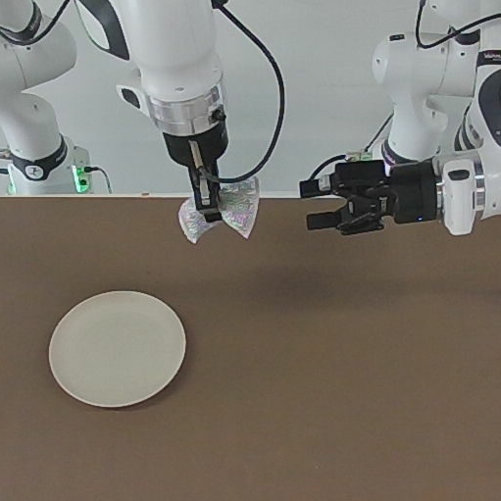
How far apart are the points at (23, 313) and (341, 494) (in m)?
0.623
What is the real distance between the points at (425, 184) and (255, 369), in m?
0.428
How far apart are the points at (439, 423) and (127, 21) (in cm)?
74.0
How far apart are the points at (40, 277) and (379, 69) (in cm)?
75.5
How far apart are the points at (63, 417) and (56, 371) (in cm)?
7.8
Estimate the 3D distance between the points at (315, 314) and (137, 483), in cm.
42.8
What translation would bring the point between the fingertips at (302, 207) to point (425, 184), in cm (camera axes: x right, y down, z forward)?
14.1, -1.6, -6.5
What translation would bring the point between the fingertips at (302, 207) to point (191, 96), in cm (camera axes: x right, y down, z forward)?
-13.5, -8.1, -17.9
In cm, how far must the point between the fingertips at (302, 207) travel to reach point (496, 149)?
24.0
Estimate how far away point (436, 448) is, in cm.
93.5
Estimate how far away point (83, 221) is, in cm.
120.5
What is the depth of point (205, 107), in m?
0.631
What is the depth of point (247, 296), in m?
1.104
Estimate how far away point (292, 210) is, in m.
1.236
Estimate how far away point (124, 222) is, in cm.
120.7
